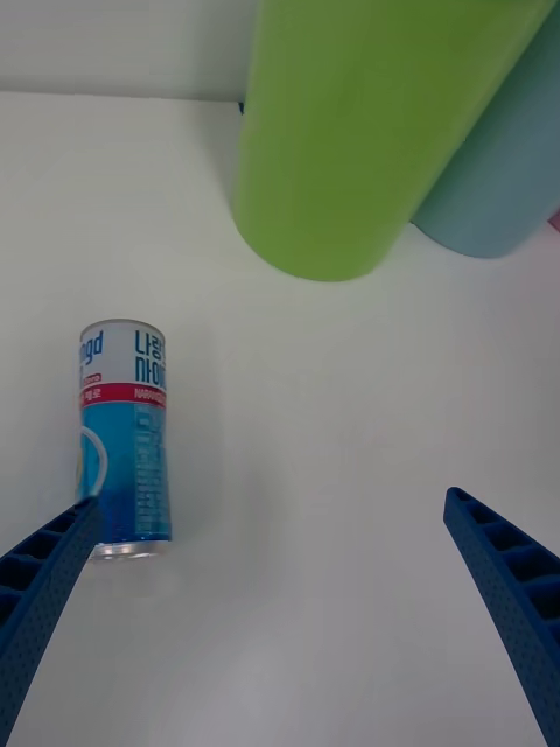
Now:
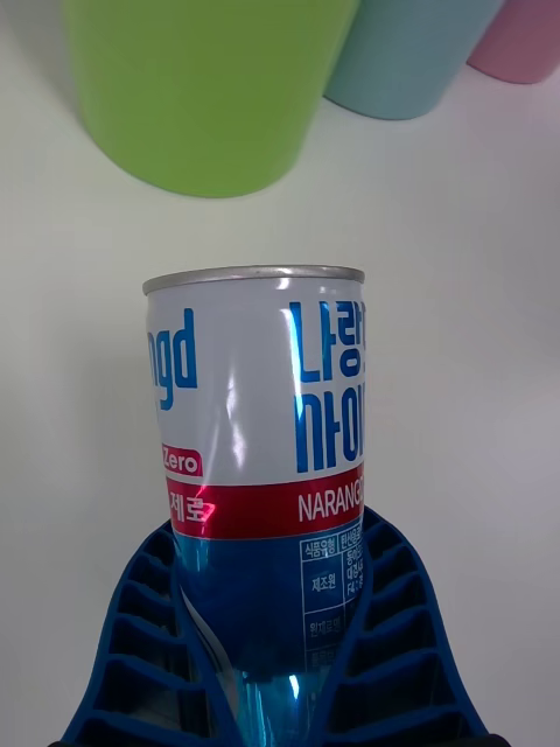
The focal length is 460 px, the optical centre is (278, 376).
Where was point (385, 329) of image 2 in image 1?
[410, 407]
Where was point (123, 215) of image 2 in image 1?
[243, 267]
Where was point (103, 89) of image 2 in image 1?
[257, 185]
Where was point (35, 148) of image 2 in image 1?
[201, 208]
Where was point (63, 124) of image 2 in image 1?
[225, 196]
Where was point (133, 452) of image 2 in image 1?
[190, 427]
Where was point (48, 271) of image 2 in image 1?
[180, 290]
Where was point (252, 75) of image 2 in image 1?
[356, 200]
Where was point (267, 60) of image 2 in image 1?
[368, 193]
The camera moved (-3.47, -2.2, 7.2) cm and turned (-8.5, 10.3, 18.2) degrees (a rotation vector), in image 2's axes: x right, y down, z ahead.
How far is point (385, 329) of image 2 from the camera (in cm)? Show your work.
Match in image 1: (410, 407)
Lens distortion: small
Without the rotation = (410, 407) rotated by (8.5, -10.3, -18.2) degrees = (318, 311)
Shift in x = 318 - 385 = -67 px
Pixels from centre = 318 - 278 = 40 px
Depth = (focal length * move right - pixels from centre * move ahead) / shift = (460 * (-3.47) - 40 * 7.2) / (-67) = (-1596.2 - 288) / (-67) = -1884.2 / (-67) = 28.1 cm
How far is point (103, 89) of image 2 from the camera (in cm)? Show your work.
Match in image 1: (257, 185)
Lens distortion: small
Without the rotation = (257, 185) rotated by (8.5, -10.3, -18.2) degrees = (91, 123)
Shift in y = 123 - 89 = 34 px
Pixels from centre = 123 - 376 = -253 px
Depth = (focal length * move down - pixels from centre * move ahead) / shift = (460 * (-2.2) - (-253) * 7.2) / 34 = (-1012 - (-1821.6)) / 34 = 809.6 / 34 = 23.8 cm
